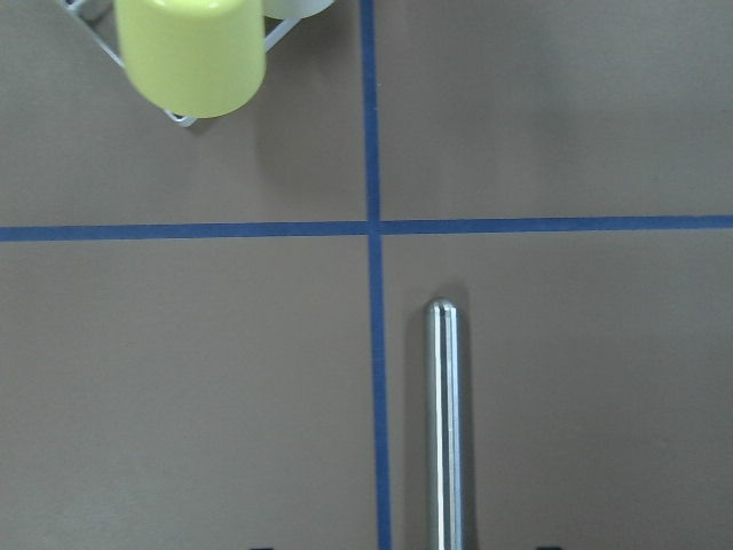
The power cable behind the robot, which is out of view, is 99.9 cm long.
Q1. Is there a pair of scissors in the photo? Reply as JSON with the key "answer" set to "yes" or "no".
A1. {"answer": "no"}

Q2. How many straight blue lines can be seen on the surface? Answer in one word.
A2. Two

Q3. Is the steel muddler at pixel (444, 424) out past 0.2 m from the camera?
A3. yes

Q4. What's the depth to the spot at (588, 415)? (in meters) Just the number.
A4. 0.382

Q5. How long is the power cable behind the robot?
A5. 99.9 cm long

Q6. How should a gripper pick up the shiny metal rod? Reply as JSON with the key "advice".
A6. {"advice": "Close the jaws across its narrow sides and grip firmly, because the smooth round surface could slip or roll."}

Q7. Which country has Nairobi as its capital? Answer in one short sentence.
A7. Nairobi is the capital of Kenya.

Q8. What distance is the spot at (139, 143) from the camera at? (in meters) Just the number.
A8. 0.368

